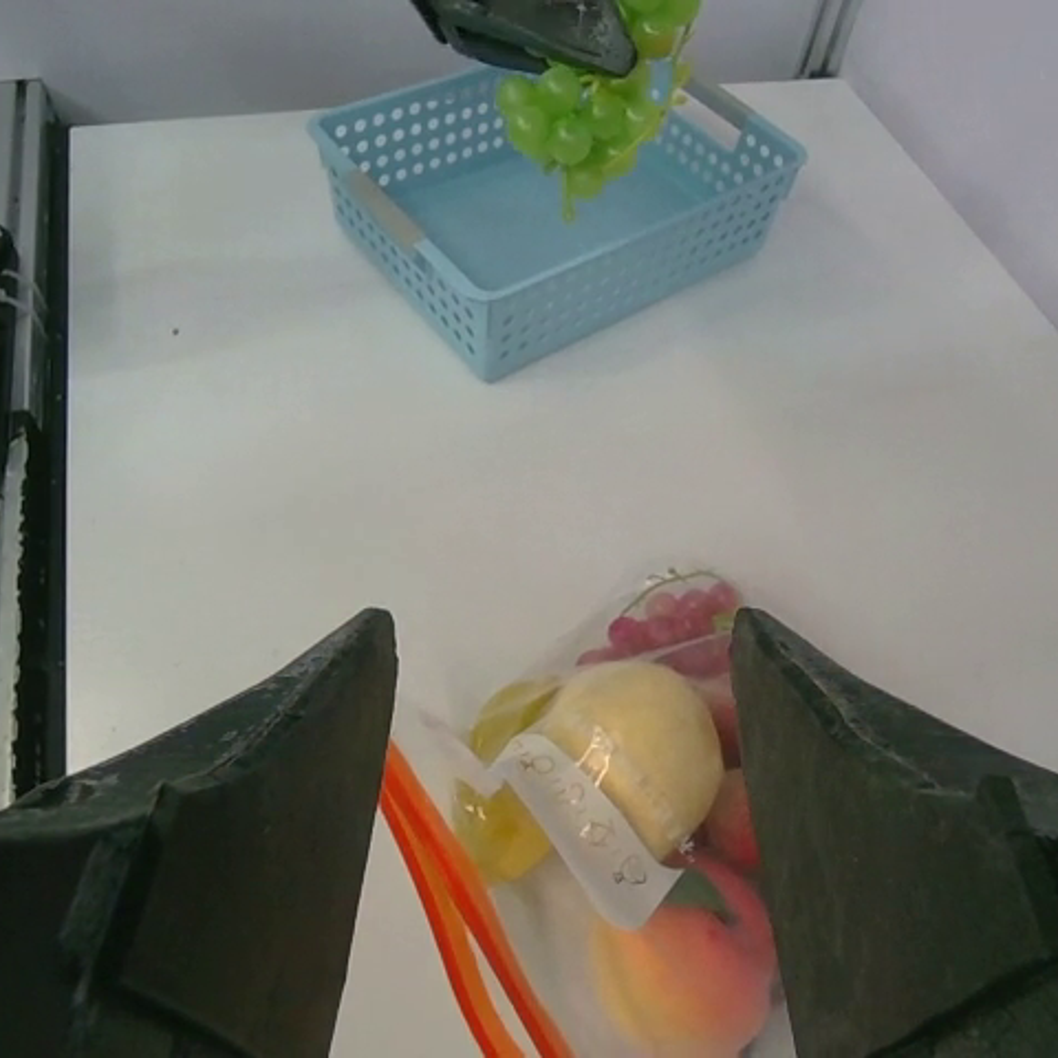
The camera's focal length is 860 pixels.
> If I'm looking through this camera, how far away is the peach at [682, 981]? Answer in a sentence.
As far as I can tell, the peach at [682, 981] is 318 mm from the camera.
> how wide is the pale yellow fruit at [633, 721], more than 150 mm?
no
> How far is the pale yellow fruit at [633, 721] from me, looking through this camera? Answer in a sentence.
Seen from the camera, the pale yellow fruit at [633, 721] lies at a depth of 330 mm.
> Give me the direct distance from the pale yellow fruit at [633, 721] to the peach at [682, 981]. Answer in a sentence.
The 3D distance between the pale yellow fruit at [633, 721] and the peach at [682, 981] comes to 97 mm.
